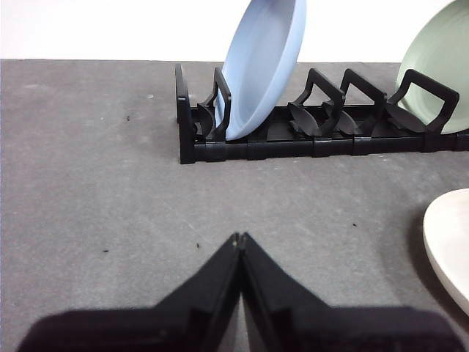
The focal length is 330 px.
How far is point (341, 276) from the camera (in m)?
0.264
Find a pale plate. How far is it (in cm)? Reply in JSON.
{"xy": [447, 215], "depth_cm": 30.2}
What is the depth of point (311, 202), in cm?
33.9
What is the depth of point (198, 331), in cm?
6.2
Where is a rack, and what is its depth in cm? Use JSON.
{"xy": [333, 127], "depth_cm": 40.8}
